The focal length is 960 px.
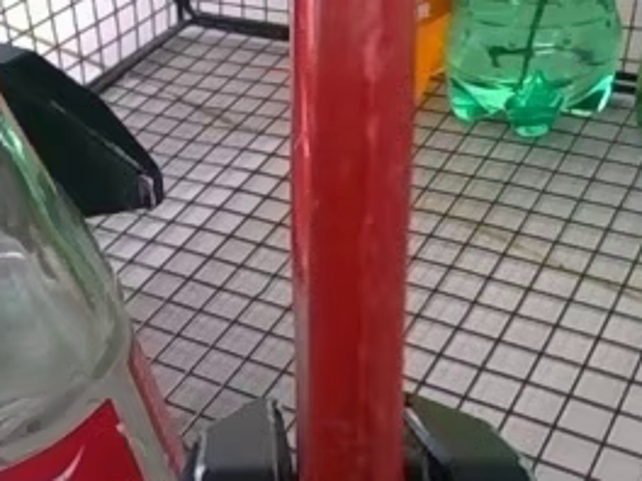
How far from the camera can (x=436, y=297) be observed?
0.296m

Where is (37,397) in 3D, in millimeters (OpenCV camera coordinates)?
(-37, 21, 123)

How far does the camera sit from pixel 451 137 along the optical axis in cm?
36.8

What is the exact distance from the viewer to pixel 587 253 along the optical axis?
310 millimetres

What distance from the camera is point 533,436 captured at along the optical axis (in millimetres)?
249

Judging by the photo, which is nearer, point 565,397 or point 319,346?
point 319,346

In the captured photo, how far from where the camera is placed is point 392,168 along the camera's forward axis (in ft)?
0.194

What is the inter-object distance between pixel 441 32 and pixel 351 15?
307 millimetres

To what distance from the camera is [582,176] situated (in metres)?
0.345

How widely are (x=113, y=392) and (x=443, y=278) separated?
184 millimetres

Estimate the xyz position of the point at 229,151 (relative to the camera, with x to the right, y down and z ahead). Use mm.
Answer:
(-35, -33, 368)

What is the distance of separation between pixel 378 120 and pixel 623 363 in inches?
9.04

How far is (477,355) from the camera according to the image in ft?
0.900

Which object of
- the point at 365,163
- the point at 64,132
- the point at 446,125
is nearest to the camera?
the point at 365,163

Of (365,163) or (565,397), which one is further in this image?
(565,397)

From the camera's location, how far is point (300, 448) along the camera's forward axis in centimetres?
6.2

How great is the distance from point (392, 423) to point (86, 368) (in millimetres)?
77

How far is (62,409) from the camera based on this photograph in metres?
0.125

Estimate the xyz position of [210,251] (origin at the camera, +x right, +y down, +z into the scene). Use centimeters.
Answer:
(-3.7, 0.4, 31.9)

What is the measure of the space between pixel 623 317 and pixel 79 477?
19.9 cm

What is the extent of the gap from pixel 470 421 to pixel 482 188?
0.871 feet

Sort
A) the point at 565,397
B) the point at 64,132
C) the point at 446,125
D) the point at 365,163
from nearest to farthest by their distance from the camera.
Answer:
the point at 365,163, the point at 64,132, the point at 565,397, the point at 446,125
